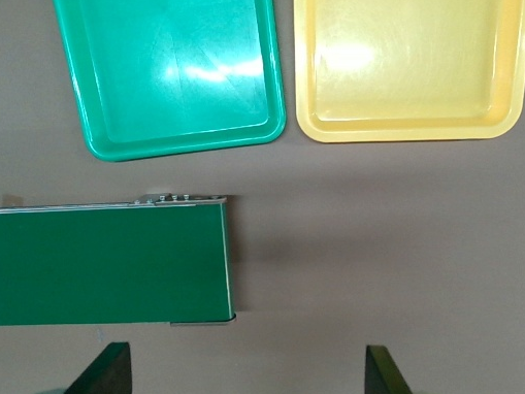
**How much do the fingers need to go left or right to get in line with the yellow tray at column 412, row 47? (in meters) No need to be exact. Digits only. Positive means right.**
0.18

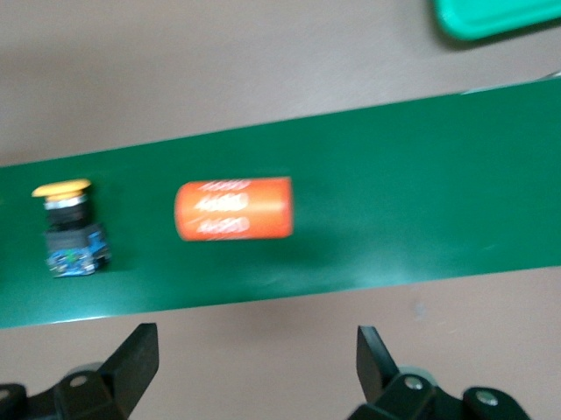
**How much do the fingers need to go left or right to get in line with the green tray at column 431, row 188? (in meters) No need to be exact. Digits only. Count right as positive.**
0.13

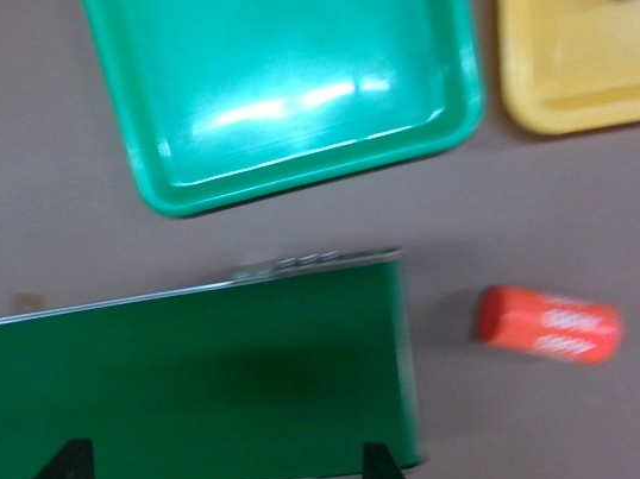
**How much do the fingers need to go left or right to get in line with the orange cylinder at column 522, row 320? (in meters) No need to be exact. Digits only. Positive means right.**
0.20

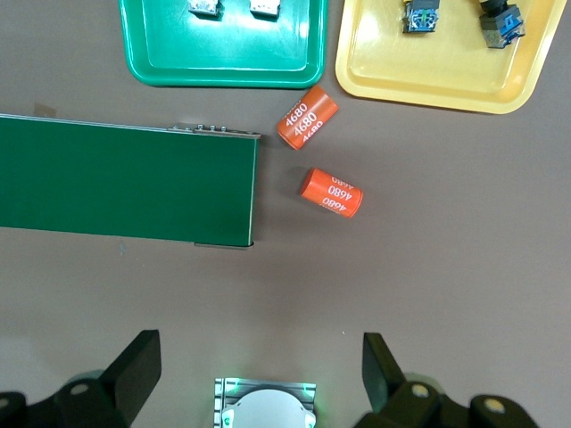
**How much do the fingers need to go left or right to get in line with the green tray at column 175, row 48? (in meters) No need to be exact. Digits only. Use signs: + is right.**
-0.13

